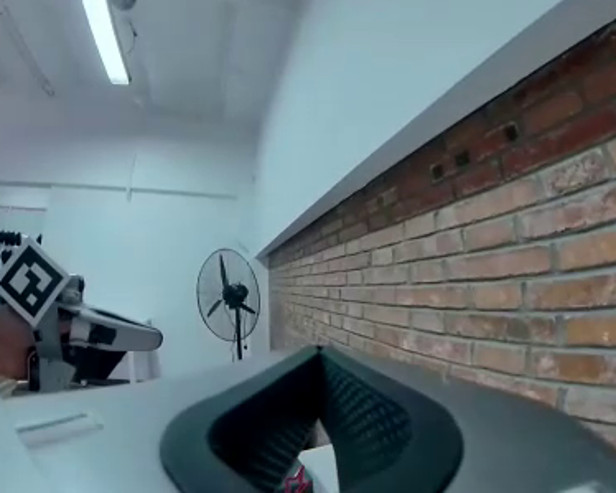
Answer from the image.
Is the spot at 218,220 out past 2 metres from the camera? yes
